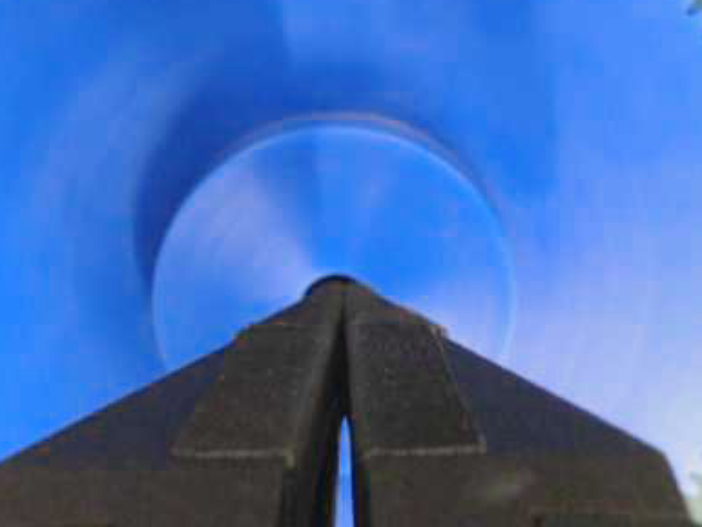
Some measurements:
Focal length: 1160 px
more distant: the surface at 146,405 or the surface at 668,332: the surface at 668,332
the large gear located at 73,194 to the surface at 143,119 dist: 0.7 inches
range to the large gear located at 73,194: 8.2 inches
